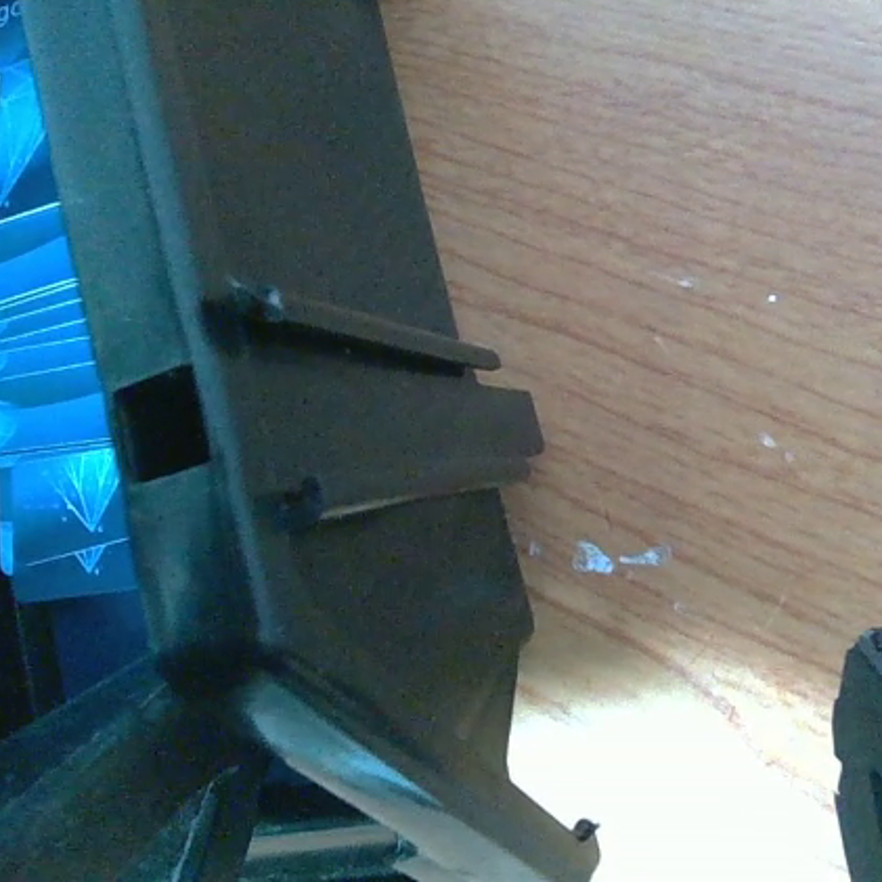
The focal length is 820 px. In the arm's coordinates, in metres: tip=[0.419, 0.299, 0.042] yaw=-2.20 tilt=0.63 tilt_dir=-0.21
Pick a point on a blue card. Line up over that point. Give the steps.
Blue card: at (42, 411)
Going straight down, the gripper lands at: (565, 654)
Gap right in the image ≈ -0.095 m
Gap up in the image ≈ 0.030 m
Image right, in the arm's axes = (cos(yaw), sin(yaw)) = (cos(-2.20), sin(-2.20)) = (-0.589, -0.808)
Image up, in the arm's axes = (-sin(yaw), cos(yaw)) = (0.808, -0.589)
Move = gap right × image right + gap up × image up = -0.095 × (-0.589, -0.808) + 0.030 × (0.808, -0.589) = (0.080, 0.059) m
Target = tip + move = (0.419, 0.299) + (0.080, 0.059) = (0.499, 0.358) m
Distance to move = √(0.080² + 0.059²) = 0.099 m
Already lined up (within 0.02 m)? 0.099 ≥ 0.02, so no
